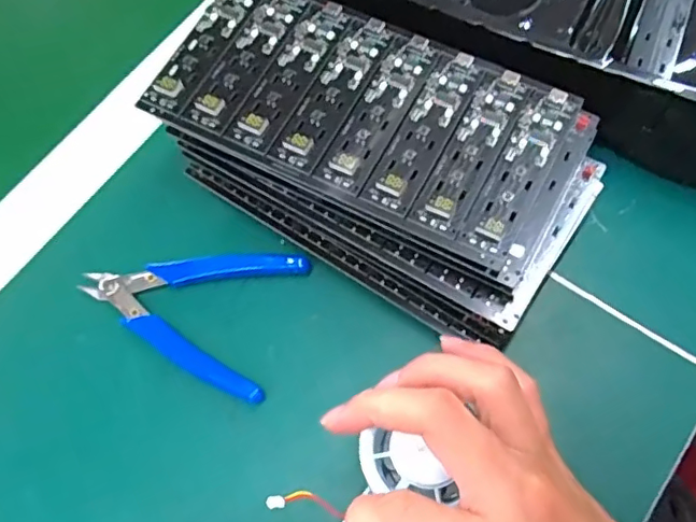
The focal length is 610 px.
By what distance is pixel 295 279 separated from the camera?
1.129 ft

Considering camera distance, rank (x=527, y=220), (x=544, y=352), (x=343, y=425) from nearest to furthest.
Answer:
(x=343, y=425) < (x=527, y=220) < (x=544, y=352)

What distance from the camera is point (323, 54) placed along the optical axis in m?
0.32

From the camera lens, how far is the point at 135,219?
36.5 cm

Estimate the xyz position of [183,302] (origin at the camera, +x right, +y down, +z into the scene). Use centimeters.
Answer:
(-9.0, 2.4, 34.3)

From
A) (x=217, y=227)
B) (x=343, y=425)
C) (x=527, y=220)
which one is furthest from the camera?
(x=217, y=227)

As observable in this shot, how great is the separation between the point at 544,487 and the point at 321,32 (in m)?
0.25

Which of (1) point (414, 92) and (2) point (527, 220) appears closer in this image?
(2) point (527, 220)

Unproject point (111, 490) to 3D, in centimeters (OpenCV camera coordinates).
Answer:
(-12.1, 11.8, 31.5)

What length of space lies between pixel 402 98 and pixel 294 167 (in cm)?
6.4

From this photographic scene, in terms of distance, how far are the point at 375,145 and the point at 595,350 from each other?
15.2 cm

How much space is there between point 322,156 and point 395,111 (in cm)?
4.3

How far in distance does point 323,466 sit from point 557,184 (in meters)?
0.18

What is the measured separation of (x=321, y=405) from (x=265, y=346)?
0.04m

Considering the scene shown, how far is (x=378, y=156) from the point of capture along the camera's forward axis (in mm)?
294

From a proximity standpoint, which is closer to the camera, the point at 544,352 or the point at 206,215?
the point at 544,352

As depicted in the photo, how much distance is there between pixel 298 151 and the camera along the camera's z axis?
0.30m

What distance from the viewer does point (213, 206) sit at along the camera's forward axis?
0.36 metres

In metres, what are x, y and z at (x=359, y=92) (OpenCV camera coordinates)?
(0.006, -0.083, 0.310)

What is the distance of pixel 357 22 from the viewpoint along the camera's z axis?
327 millimetres

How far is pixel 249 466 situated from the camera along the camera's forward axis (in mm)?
311

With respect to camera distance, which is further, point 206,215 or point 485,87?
point 206,215

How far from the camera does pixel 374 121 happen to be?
302 mm
